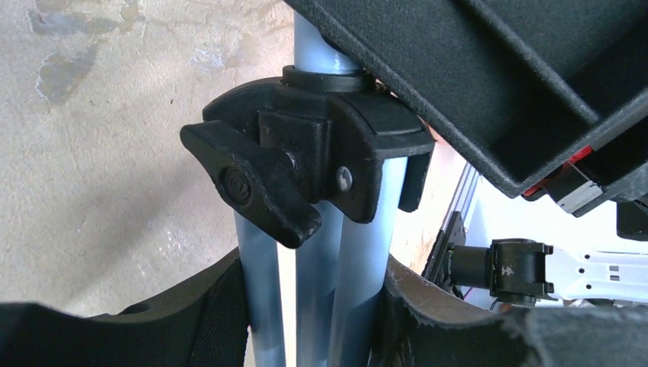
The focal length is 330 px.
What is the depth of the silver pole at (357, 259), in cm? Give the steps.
Actual size ≈ 1.3 cm
Opposite edges: (339, 256), (386, 265)
Size in the image = √((386 - 339)² + (265 - 256)²) = 48 px
Depth = focal length · actual size / size in the image = 330 · 1.3 / 48 = 8.9 cm
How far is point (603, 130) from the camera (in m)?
0.070
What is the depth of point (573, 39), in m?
0.070
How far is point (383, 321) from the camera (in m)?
0.090
